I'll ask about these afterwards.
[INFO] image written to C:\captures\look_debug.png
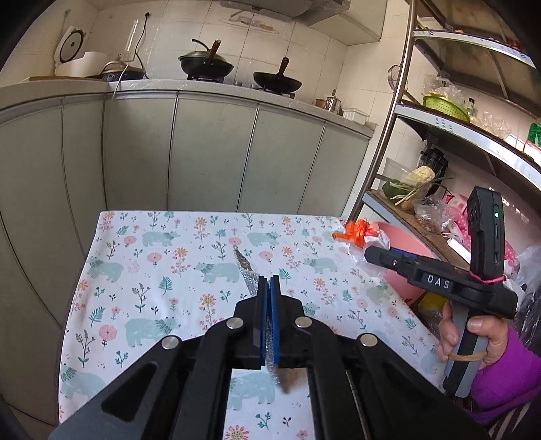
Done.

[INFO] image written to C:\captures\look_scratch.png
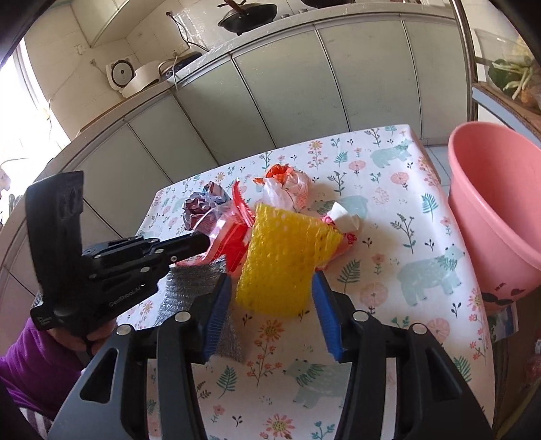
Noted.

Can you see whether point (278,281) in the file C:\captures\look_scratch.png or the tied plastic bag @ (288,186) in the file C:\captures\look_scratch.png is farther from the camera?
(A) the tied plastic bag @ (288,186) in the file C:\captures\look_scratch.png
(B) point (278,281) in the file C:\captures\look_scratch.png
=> (A)
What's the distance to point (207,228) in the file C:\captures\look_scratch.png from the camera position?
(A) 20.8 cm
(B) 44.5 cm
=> (A)
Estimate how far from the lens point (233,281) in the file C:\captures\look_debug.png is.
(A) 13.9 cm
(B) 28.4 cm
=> (B)
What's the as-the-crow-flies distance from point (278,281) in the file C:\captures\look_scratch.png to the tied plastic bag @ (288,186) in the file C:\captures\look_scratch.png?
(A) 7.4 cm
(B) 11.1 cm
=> (B)
